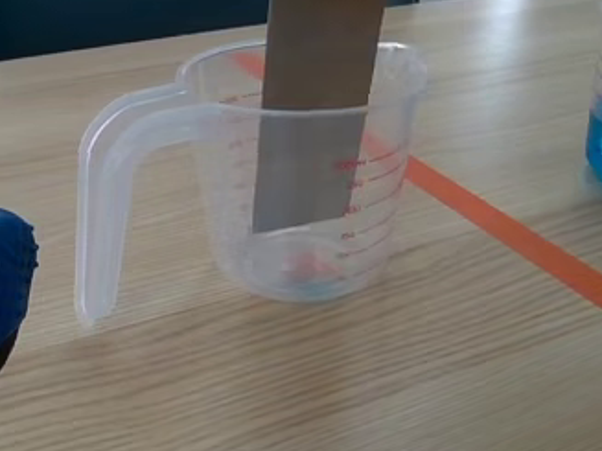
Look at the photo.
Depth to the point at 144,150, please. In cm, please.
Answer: Around 24.8cm
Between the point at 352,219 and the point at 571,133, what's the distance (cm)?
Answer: Around 24.1cm
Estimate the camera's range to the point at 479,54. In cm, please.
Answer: Around 60.8cm
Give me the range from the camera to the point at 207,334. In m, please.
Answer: Around 0.275m
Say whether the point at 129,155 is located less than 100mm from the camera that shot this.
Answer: No
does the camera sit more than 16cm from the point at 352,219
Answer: Yes
